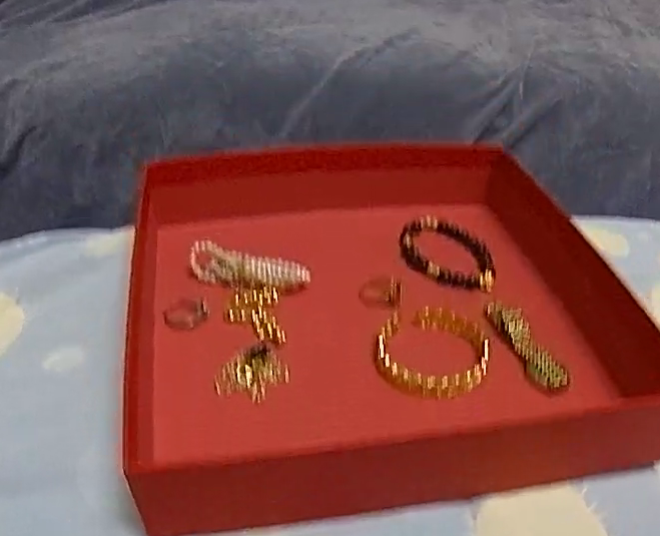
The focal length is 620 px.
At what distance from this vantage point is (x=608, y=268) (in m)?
0.305

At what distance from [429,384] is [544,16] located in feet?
3.203

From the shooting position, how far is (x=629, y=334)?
287 mm

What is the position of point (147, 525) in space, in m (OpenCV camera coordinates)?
(-0.068, 0.093, 0.208)

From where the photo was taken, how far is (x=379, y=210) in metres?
0.428

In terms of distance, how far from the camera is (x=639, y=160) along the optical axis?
0.893m

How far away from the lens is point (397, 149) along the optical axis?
408 millimetres

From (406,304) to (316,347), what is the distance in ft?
0.204

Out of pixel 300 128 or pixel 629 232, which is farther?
pixel 300 128

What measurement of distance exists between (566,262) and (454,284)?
0.223ft

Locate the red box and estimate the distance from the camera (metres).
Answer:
(401,456), 0.212 metres

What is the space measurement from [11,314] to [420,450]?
0.805 feet

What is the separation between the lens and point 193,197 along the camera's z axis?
0.397 m

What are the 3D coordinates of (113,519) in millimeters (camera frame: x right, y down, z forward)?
(-87, 97, 222)

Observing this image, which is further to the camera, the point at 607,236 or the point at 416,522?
the point at 607,236

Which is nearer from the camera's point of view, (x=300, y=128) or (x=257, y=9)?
(x=300, y=128)

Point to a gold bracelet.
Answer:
(433, 353)

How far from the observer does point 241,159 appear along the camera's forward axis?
0.391 metres

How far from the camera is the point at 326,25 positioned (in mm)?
859
